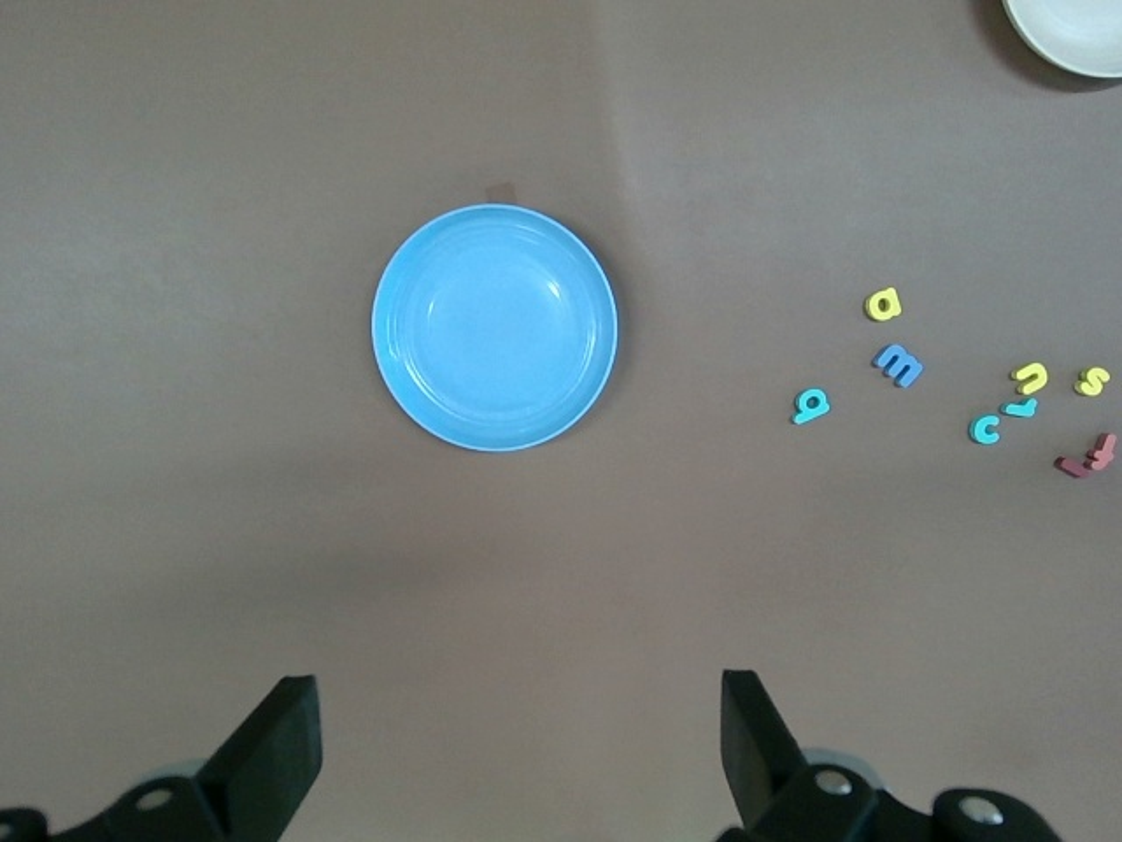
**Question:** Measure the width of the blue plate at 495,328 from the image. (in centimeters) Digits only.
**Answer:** 19.9

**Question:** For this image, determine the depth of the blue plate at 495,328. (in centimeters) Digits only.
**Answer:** 56.8

